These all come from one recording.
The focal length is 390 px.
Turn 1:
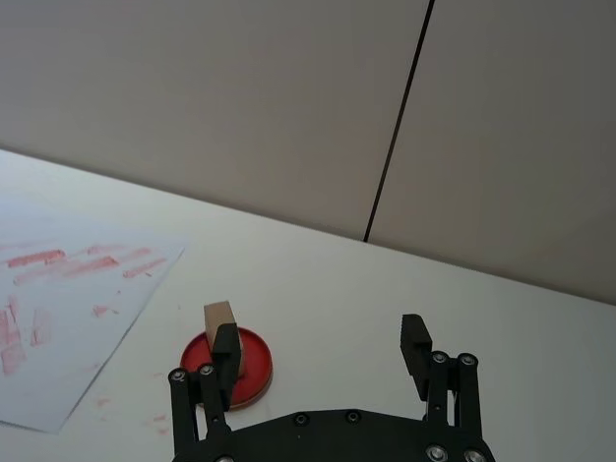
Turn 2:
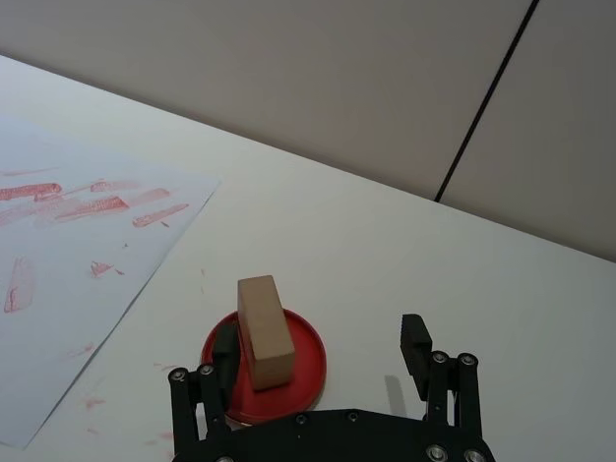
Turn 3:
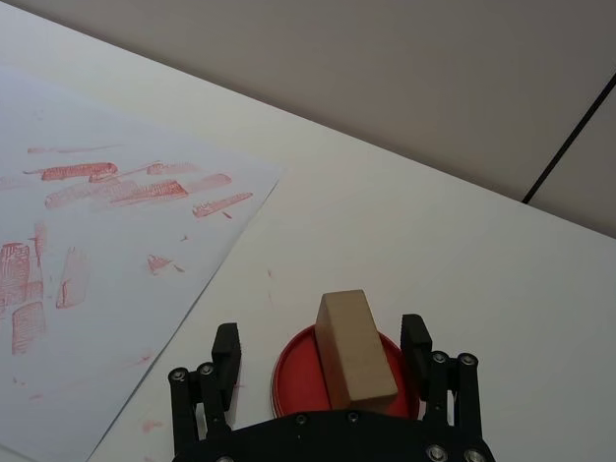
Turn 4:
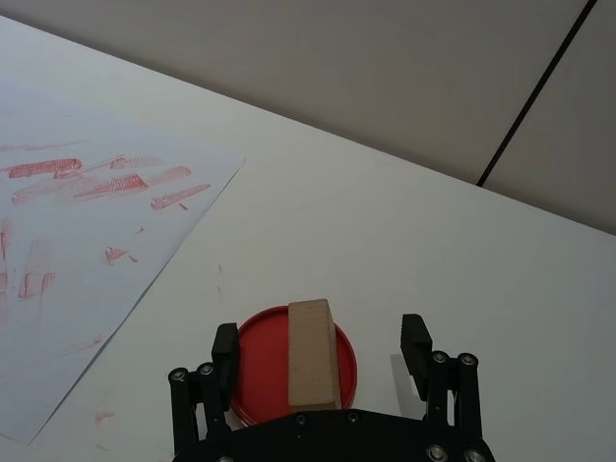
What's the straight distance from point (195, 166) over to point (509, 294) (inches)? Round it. I get 10 inches.
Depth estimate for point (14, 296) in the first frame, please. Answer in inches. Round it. 13 inches or so.
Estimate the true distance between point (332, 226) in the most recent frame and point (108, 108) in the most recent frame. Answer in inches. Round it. About 8 inches, straight-line.
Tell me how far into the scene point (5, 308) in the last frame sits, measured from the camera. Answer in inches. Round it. It's roughly 8 inches from the lens.
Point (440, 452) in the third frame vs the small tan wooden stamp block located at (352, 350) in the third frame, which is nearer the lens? Point (440, 452) in the third frame is closer.
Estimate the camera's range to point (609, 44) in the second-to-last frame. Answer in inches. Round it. Close to 10 inches.
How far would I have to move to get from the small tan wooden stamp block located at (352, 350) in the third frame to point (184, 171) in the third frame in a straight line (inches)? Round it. Best guess: 7 inches.
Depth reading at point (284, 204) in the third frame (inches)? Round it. Looks like 11 inches.
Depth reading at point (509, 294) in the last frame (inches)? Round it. About 10 inches from the camera.
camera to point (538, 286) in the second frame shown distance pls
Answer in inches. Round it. Depth: 12 inches.
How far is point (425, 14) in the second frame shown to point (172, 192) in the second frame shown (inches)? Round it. Just about 10 inches.
